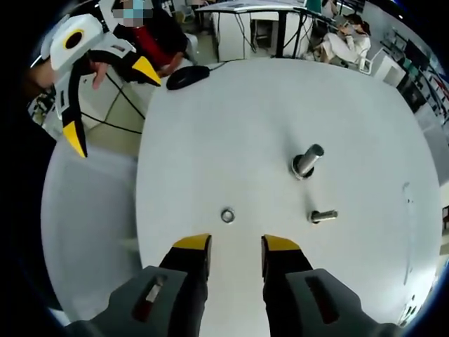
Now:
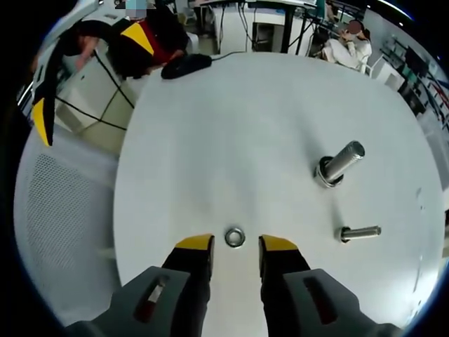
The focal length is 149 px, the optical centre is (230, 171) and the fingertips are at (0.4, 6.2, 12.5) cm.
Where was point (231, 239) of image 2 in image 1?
[225, 216]
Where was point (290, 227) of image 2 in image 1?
[269, 212]
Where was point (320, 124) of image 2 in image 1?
[300, 126]
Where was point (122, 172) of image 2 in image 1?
[141, 174]
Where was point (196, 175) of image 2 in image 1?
[199, 173]
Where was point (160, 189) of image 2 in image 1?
[173, 184]
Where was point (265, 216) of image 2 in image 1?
[250, 202]
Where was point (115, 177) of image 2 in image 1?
[135, 177]
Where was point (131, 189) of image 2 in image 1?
[150, 185]
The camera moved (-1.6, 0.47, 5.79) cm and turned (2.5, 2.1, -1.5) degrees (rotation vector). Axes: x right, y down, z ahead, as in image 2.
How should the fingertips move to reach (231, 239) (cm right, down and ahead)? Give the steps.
Match in image 1: (225, 216)
Lens distortion: too large to triangulate
Depth by eye ~ 13.3 cm
Right of the camera ~ 0.1 cm
Down from the camera ~ 6.5 cm
From the fingertips = (right, down, depth) - fingertips = (0.1, 6.5, 13.3) - (0.4, 6.2, 12.5) = (-0.3, 0.3, 0.8) cm
Is that point where the fingertips would close? maybe
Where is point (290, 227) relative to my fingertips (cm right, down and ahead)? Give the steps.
Match in image 1: (269, 212)
Lens distortion: too large to triangulate
Depth by eye ~ 13.4 cm
Right of the camera ~ 6.0 cm
Down from the camera ~ 5.6 cm
From the fingertips = (right, down, depth) - fingertips = (6.0, 5.6, 13.4) - (0.4, 6.2, 12.5) = (5.6, -0.6, 0.9) cm
Is that point where the fingertips would close? no
